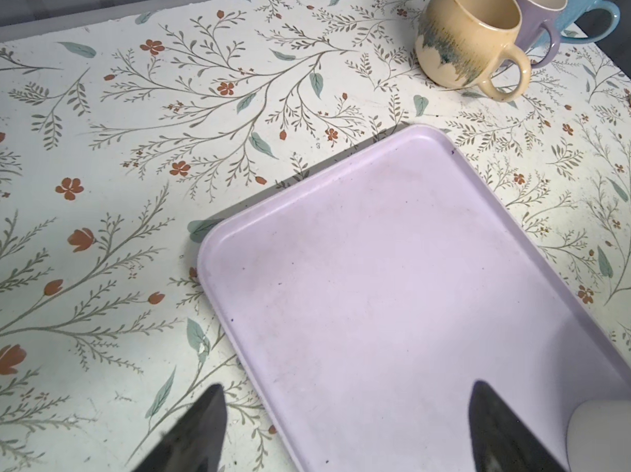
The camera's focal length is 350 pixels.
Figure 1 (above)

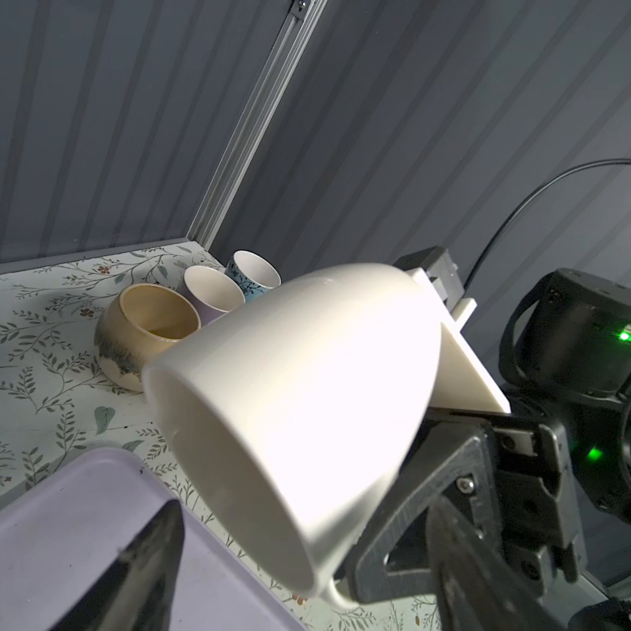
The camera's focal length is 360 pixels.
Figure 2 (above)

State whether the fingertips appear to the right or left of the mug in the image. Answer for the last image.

right

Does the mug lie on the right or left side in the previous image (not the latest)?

right

